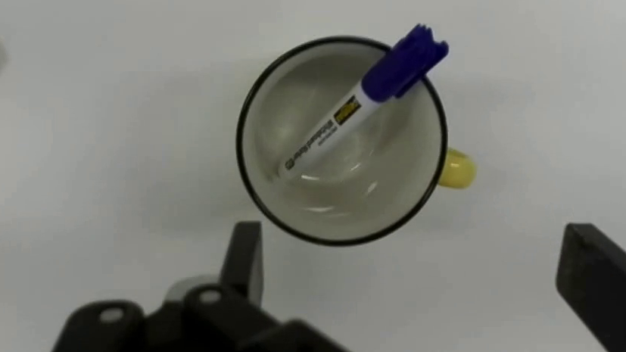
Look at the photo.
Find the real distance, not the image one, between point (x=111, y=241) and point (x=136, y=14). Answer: 13.4 cm
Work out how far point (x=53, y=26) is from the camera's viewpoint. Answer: 29.8 cm
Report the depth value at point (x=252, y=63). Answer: 31.6 cm
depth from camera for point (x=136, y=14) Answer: 30.2 cm
